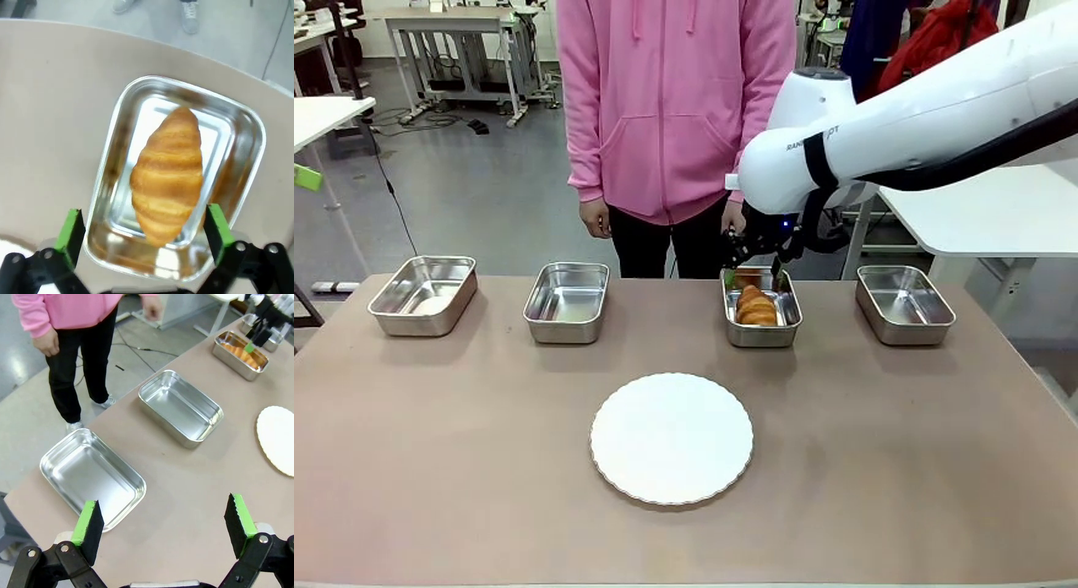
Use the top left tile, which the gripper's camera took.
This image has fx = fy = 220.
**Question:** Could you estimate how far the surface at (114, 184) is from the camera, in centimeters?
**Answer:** Roughly 23.5 cm from the viewpoint.

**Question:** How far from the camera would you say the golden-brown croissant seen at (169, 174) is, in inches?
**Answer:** Roughly 7.4 in.

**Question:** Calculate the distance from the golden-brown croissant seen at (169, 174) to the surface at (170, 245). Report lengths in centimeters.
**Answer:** Somewhere around 11.1 cm.

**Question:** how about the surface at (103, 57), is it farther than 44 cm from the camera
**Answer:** No

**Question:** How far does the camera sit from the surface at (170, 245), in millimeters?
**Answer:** Estimated at 245 mm.

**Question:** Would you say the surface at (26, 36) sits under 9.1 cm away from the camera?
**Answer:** No

